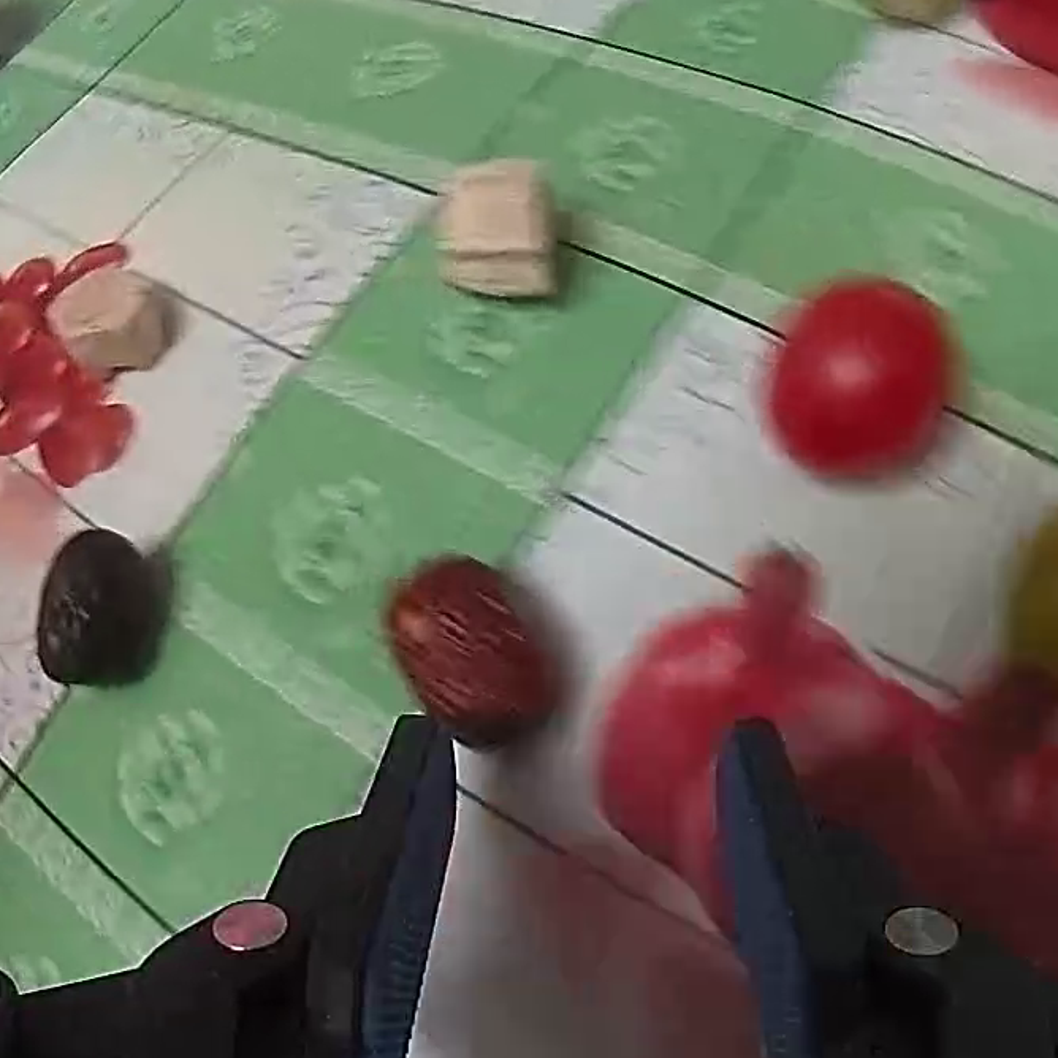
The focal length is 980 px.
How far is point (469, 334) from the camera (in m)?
0.177
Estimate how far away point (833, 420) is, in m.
0.140
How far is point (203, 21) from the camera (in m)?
0.247
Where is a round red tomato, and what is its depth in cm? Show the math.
Location: (860, 376)
Endpoints: (826, 475), (894, 282)
Apparent span = √((894 - 826)² + (475 - 282)²) = 205 px
Real span ≈ 3.1 cm
Distance from the camera = focal length × real span / apparent span = 980 × 3.1 / 205 = 14.8 cm
